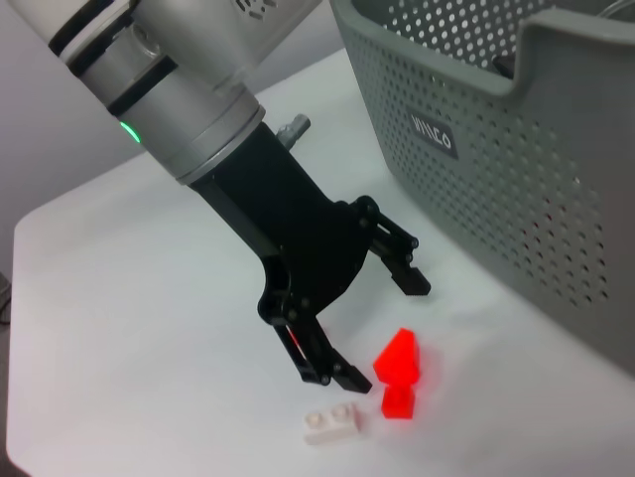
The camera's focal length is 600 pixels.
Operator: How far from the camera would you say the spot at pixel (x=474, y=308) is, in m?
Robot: 0.377 m
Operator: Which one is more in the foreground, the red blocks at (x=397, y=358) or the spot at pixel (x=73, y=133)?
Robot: the red blocks at (x=397, y=358)
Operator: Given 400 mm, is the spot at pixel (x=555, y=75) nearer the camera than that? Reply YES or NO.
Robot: YES
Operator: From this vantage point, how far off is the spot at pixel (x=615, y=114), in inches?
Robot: 8.1 in
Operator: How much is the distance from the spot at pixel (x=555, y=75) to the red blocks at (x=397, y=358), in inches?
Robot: 7.3 in
